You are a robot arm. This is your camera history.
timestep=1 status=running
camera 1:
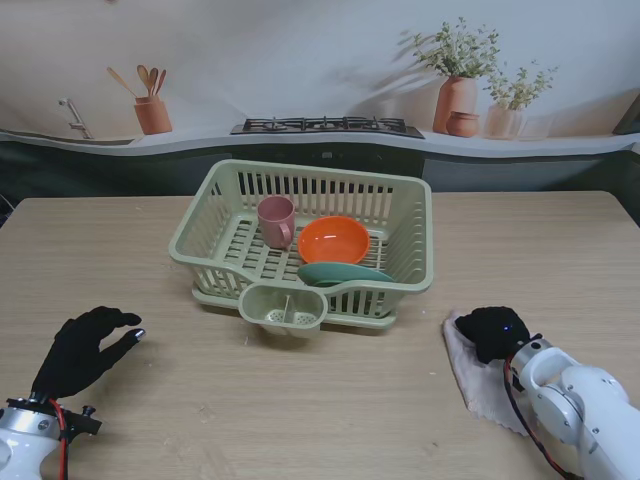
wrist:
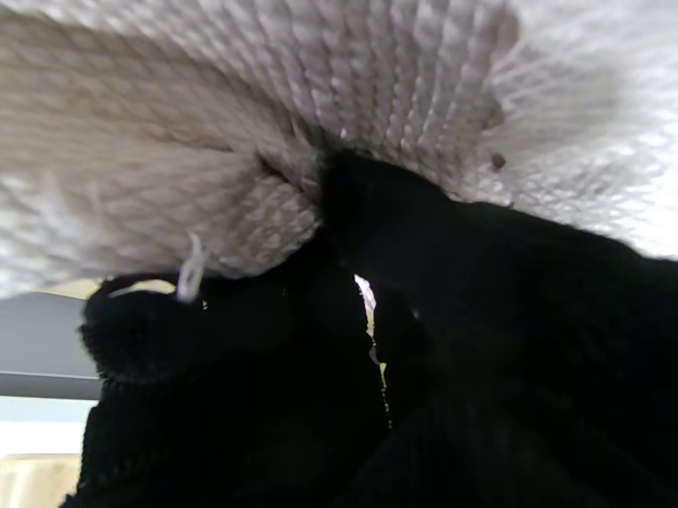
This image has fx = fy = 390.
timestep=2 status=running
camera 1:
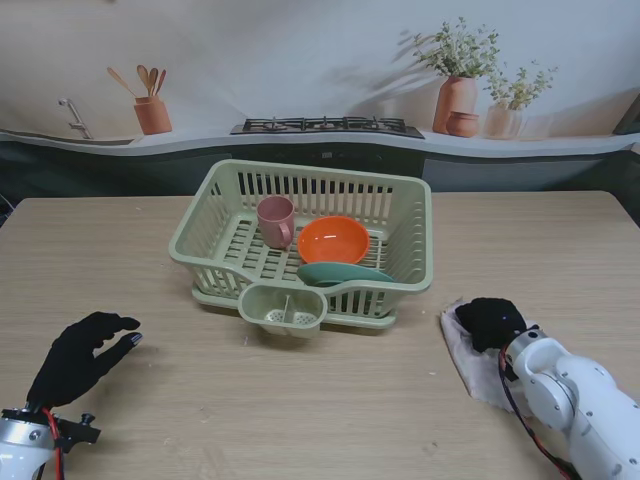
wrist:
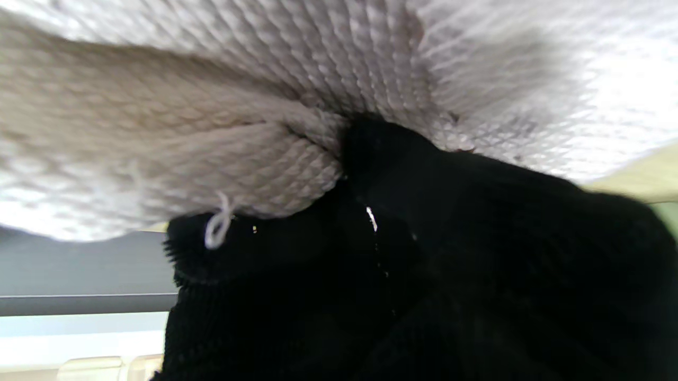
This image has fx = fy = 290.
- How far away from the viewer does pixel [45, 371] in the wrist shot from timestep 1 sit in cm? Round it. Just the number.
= 42
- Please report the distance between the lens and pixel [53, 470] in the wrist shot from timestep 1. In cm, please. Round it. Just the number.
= 38
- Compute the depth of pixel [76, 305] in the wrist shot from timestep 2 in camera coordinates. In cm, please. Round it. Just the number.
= 40
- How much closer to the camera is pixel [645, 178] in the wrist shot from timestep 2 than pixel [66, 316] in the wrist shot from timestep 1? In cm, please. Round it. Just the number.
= 31
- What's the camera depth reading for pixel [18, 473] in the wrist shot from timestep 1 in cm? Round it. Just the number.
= 37
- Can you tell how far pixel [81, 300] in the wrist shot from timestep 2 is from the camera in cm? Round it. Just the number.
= 41
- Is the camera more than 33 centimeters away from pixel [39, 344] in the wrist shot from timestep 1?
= yes
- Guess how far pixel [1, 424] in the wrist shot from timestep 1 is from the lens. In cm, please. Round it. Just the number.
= 39
